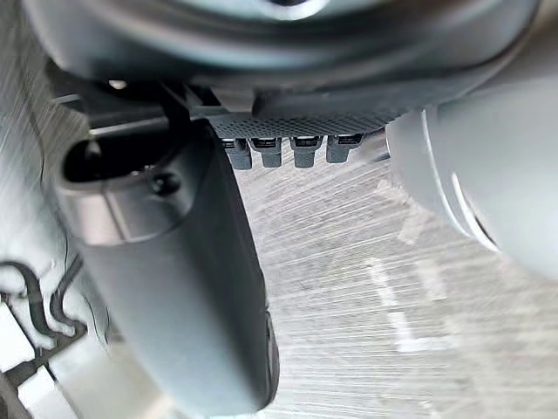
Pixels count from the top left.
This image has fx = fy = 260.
- Estimate the distance from the camera to the spot at pixel (480, 283). [cm] Leave out the unit.
= 58.5
- Camera-to-spot at pixel (164, 271) range in cm? Leave out the unit.
= 5.4
- How far does the camera sit from the spot at pixel (205, 392) in cm? Leave out the unit.
= 7.4
- How far back from the lens is the spot at pixel (159, 377) in cm? Leave out the unit.
= 6.7
- Can you tell how far the spot at pixel (327, 69) is from the camera in cm? Leave out the unit.
= 5.3
